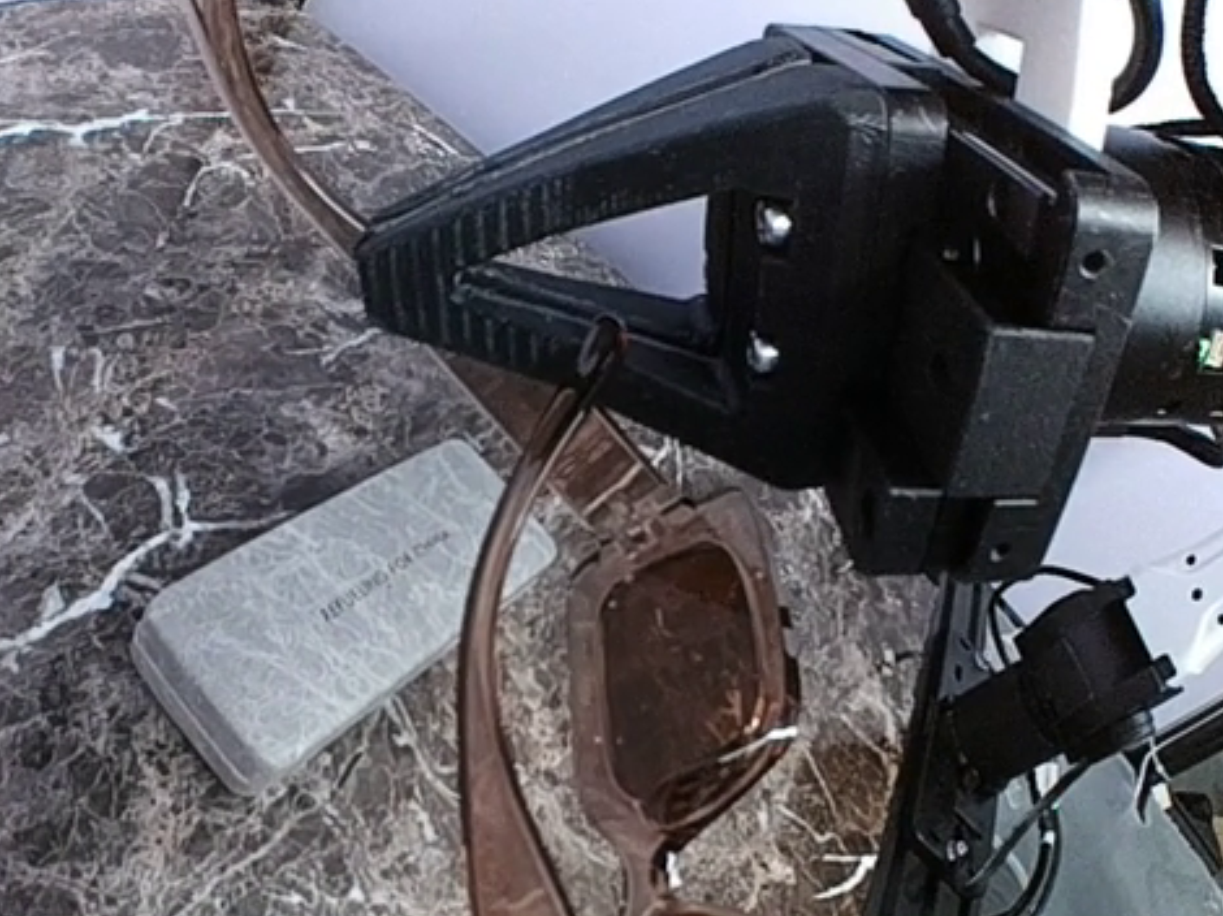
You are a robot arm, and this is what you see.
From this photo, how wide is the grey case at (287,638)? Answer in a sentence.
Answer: Edge to edge, the grey case at (287,638) spans 67 mm.
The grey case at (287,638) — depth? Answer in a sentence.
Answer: The grey case at (287,638) lies at roughly 265 mm from the camera.
